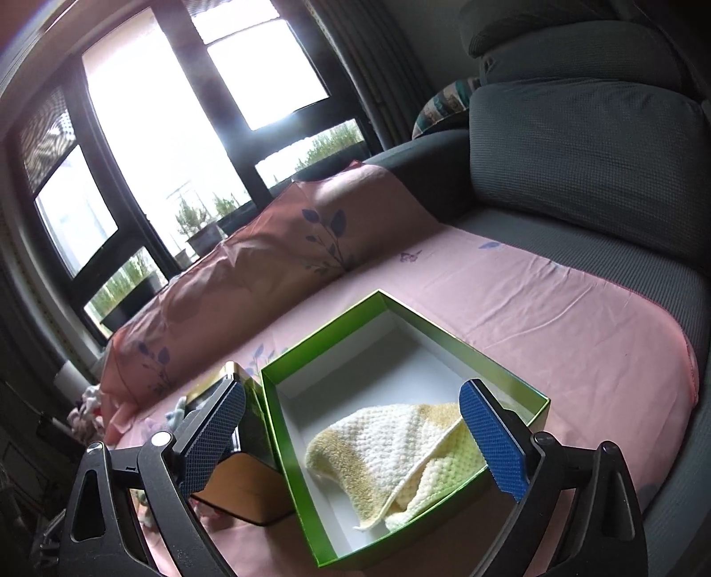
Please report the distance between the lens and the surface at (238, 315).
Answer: 62.8 centimeters
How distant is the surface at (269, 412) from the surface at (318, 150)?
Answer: 136.5 centimeters
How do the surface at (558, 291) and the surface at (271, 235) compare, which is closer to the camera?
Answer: The surface at (558, 291)
